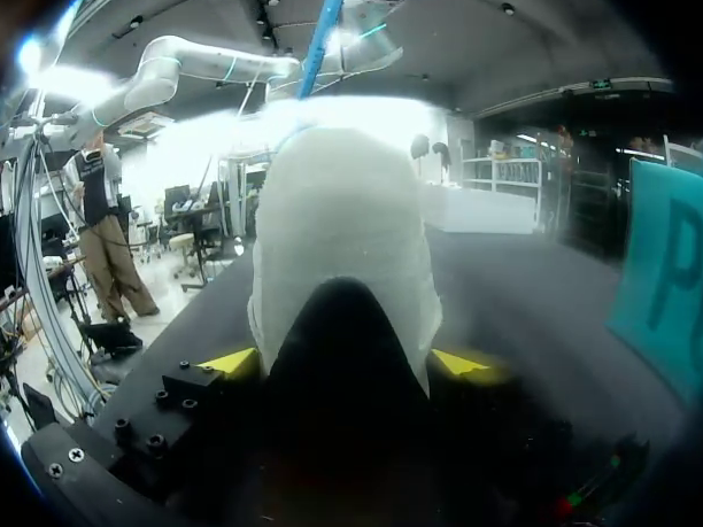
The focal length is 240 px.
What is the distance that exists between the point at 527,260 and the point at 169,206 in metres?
5.151

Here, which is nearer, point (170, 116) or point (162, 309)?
point (162, 309)

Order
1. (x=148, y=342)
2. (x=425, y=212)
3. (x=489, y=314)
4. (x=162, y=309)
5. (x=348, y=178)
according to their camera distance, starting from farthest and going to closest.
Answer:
(x=162, y=309) > (x=148, y=342) > (x=425, y=212) > (x=489, y=314) > (x=348, y=178)

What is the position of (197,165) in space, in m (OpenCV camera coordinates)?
(-3.044, -1.956, 3.825)

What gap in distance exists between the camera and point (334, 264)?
0.087 m

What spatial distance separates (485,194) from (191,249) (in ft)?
11.630

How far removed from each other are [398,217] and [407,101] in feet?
17.801

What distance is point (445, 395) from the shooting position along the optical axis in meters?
0.078

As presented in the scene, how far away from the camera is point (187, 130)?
138.37 inches

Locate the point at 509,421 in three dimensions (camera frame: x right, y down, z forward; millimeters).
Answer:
(47, 46, 49)

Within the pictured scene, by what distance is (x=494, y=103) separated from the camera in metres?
3.410

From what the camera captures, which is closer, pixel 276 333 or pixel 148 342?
pixel 276 333

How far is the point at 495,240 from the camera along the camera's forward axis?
1.415ft

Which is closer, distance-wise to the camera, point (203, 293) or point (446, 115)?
point (203, 293)

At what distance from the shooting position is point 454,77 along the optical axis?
3329 millimetres

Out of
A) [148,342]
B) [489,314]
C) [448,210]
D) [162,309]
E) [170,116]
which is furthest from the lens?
[170,116]

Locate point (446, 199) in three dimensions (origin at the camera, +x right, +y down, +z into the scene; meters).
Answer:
(0.202, -0.138, 0.479)

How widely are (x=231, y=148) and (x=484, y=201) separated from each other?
1.921m

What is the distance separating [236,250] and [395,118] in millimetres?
4160

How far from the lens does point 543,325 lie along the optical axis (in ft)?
0.490

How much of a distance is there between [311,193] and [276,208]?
1.5cm

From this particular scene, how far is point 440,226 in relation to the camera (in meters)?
0.516

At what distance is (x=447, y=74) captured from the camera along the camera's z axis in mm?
3272
